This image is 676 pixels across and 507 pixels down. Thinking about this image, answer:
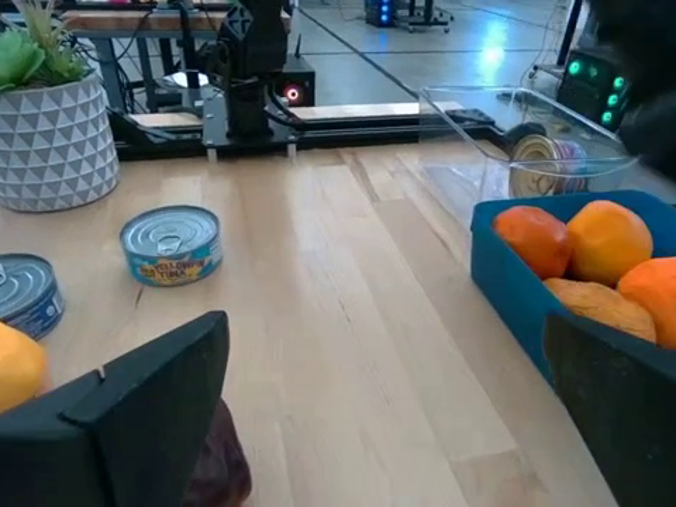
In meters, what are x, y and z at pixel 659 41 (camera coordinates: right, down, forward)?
(0.174, -0.115, 0.241)

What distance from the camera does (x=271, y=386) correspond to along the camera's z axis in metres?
0.313

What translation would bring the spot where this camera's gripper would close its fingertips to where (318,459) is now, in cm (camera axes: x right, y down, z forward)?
(-2.4, 10.3, 16.1)

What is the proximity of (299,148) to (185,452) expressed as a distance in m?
0.591

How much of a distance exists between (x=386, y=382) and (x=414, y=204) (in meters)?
0.264

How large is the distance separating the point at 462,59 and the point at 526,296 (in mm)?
4765

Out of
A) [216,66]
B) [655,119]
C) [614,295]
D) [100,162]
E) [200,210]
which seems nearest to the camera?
[655,119]

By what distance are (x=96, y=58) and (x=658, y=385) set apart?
195.6 centimetres

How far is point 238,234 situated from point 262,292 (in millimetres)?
97

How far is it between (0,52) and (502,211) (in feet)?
1.579

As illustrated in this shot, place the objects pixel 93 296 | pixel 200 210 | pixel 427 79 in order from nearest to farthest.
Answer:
1. pixel 93 296
2. pixel 200 210
3. pixel 427 79

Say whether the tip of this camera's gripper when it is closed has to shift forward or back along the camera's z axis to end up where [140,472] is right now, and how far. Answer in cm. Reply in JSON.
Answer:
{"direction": "back", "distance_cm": 3.8}

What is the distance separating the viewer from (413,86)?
3683mm

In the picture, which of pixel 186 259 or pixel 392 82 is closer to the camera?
pixel 186 259

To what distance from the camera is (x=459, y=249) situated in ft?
1.496

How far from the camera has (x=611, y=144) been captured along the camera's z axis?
1.482 ft

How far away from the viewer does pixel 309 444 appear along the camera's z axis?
0.910 feet

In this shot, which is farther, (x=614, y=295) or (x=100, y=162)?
(x=100, y=162)

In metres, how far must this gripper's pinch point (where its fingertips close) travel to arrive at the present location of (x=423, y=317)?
0.272

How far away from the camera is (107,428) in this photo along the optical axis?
0.063 metres

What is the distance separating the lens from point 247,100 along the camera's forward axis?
0.604 metres

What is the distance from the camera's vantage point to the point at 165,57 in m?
2.915

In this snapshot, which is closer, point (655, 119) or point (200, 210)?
point (655, 119)

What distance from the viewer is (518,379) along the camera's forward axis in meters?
0.321

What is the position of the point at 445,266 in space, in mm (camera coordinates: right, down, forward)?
(102, 13, 433)

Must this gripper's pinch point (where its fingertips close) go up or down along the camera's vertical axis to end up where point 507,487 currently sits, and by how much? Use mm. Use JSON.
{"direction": "down", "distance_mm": 115}

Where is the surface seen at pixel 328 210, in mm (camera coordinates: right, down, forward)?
(-10, -48, 513)
